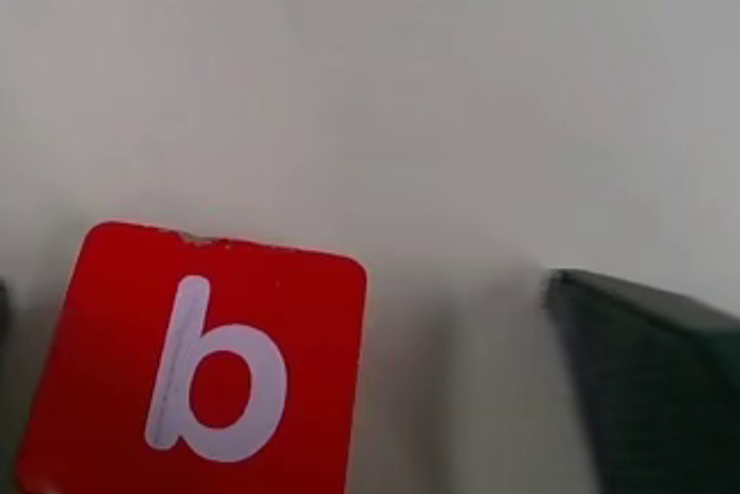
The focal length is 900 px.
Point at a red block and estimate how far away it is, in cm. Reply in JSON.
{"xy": [194, 397], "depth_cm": 9.3}
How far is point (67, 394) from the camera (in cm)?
9.3
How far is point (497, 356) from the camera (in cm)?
10.8
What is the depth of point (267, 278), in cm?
10.0
